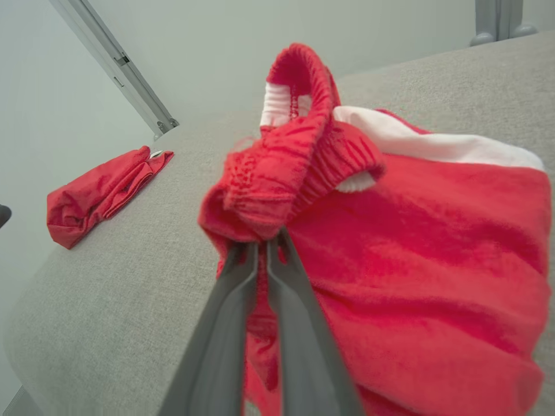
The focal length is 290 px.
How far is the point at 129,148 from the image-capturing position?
2.998 feet

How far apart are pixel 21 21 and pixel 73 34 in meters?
0.129

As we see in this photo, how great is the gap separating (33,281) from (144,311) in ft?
0.973

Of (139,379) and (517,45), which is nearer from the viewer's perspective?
(139,379)

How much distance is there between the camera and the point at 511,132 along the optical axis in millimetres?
205

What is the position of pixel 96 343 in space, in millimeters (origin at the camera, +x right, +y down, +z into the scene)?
(-168, 127, 250)

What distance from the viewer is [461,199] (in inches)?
5.52

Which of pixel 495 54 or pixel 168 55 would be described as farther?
pixel 168 55

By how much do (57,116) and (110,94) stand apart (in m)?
0.185

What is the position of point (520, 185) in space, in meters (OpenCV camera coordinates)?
(0.114, -0.010, 0.141)

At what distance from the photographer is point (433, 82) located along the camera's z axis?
0.287 m

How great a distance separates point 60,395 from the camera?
242 millimetres

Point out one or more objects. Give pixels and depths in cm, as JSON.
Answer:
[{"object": "garment", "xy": [430, 277], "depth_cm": 13.4}]

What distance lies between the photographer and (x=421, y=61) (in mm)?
337

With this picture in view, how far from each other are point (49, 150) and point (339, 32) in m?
0.798

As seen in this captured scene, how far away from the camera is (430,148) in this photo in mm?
156

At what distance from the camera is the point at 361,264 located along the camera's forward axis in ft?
0.461
